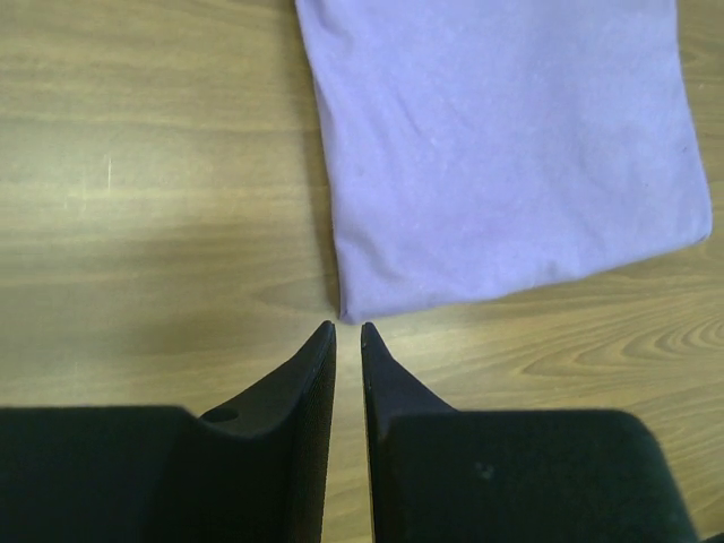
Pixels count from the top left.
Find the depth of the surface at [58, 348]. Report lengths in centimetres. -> About 19.0 cm.
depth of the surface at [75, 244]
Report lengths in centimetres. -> About 18.7 cm.
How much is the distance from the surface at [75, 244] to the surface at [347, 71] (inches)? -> About 5.8 in.
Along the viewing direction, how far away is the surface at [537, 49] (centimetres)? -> About 25.6 cm.
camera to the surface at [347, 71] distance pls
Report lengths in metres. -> About 0.213 m.
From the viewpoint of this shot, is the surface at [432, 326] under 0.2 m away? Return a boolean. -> False
